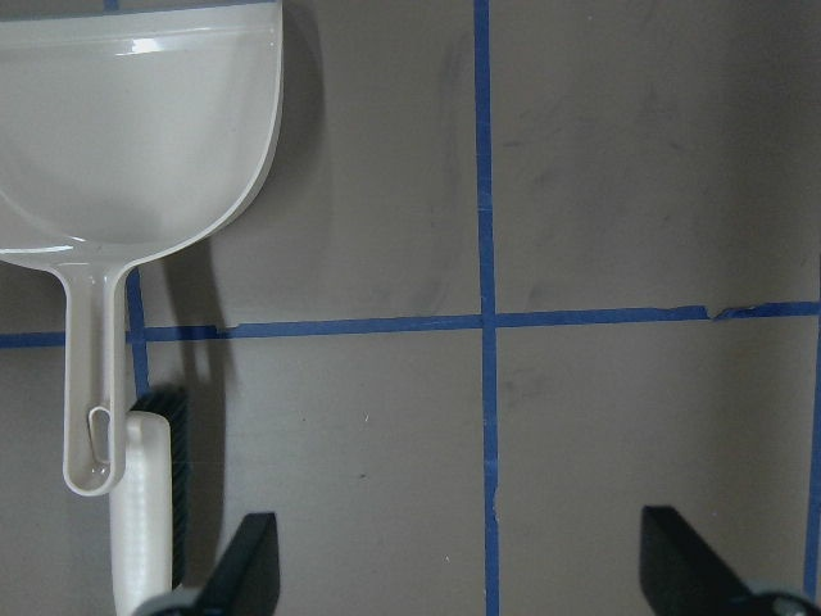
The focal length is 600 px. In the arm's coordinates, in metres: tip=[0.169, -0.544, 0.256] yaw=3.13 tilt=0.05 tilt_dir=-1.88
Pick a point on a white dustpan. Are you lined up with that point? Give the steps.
White dustpan: at (141, 116)
Going straight down, the gripper lands at: (428, 372)
Offset right in the image: about -0.187 m
Offset up in the image: about 0.179 m
Image right, in the arm's axes = (cos(yaw), sin(yaw)) = (cos(3.13), sin(3.13)) = (-1.000, 0.012)
Image up, in the arm's axes = (-sin(yaw), cos(yaw)) = (-0.012, -1.000)
Move = offset right * image right + offset up * image up = -0.187 * (-1.000, 0.012) + 0.179 * (-0.012, -1.000) = (0.185, -0.181) m
New position = tip + move = (0.169, -0.544) + (0.185, -0.181) = (0.354, -0.725) m
Distance to move = sqrt(0.185^2 + (-0.181)^2) = 0.259 m
Lined up (within 0.02 m)? 0.259 >= 0.02, so no
